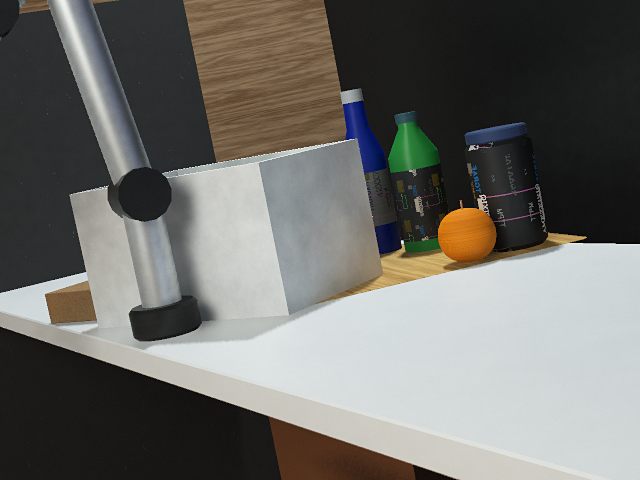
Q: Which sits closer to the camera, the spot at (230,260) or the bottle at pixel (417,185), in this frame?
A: the spot at (230,260)
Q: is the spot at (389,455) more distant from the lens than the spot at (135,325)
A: no
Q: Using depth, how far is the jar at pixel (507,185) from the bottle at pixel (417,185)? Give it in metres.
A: 0.18 m
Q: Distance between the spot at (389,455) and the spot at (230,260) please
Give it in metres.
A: 0.54 m
